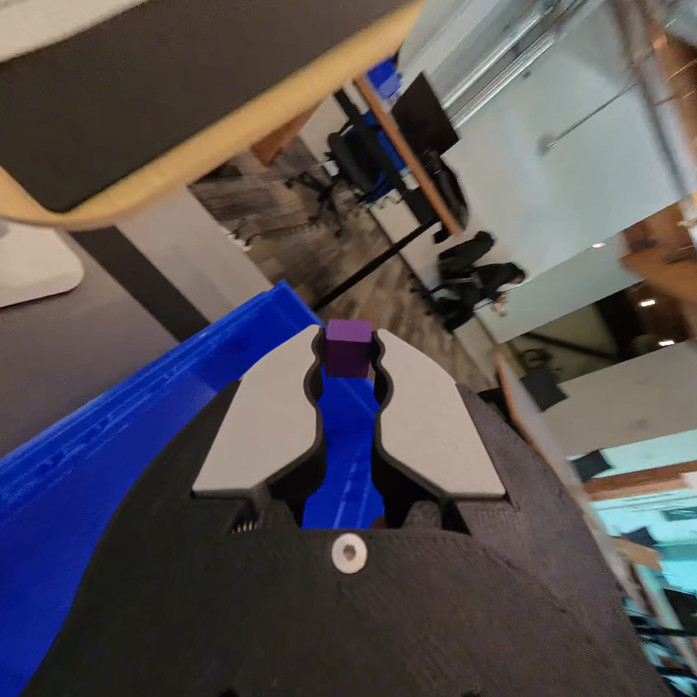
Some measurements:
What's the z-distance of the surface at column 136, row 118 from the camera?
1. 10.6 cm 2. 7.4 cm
1
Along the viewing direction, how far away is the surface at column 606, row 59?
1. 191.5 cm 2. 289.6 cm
2
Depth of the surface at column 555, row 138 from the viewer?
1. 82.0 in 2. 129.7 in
2
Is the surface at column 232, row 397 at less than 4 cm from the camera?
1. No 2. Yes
1
